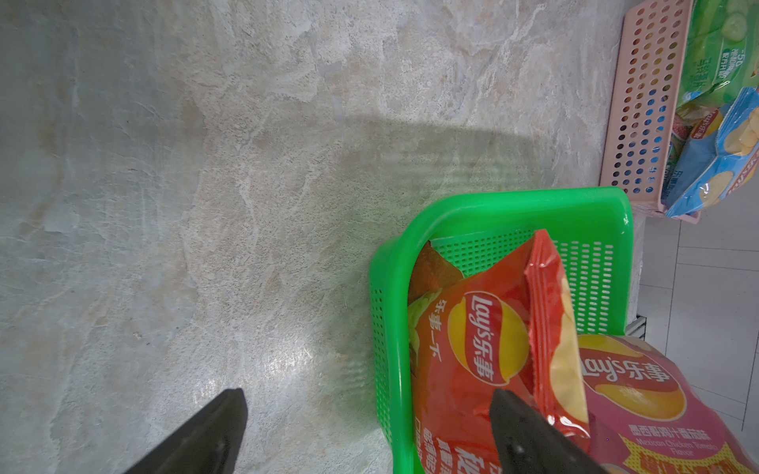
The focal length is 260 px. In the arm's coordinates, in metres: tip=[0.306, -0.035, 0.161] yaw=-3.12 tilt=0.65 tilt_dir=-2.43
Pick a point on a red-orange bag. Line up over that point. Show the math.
Red-orange bag: pixel (491, 328)
Where the gripper would land: (280, 299)
Gap right in the image ≈ 0.067 m
Gap up in the image ≈ 0.012 m (as if seen from straight overhead; perspective puts the point's pixel below the landing spot)
Image right, in the arm's axes = (cos(yaw), sin(yaw)) = (cos(-3.12), sin(-3.12)) = (-1.000, -0.022)
Image up, in the arm's axes = (-sin(yaw), cos(yaw)) = (0.022, -1.000)
Move = gap right · image right + gap up · image up = 0.067 · (-1.000, -0.022) + 0.012 · (0.022, -1.000) = (-0.067, -0.013) m
New position = tip + move = (0.306, -0.035) + (-0.067, -0.013) = (0.239, -0.048) m
Distance to move = √((-0.067)² + (-0.013)²) = 0.068 m
Already lined up (within 0.02 m)? 0.068 ≥ 0.02, so no
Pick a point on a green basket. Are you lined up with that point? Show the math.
Green basket: pixel (583, 226)
Where the gripper would land: (280, 299)
Gap right in the image ≈ 0.385 m
Gap up in the image ≈ 0.057 m
Image right, in the arm's axes = (cos(yaw), sin(yaw)) = (cos(-3.12), sin(-3.12)) = (-1.000, -0.022)
Image up, in the arm's axes = (-sin(yaw), cos(yaw)) = (0.022, -1.000)
Move = gap right · image right + gap up · image up = 0.385 · (-1.000, -0.022) + 0.057 · (0.022, -1.000) = (-0.384, -0.065) m
New position = tip + move = (0.306, -0.035) + (-0.384, -0.065) = (-0.078, -0.100) m
Distance to move = √((-0.384)² + (-0.065)²) = 0.389 m
Lined up (within 0.02 m)? 0.389 ≥ 0.02, so no
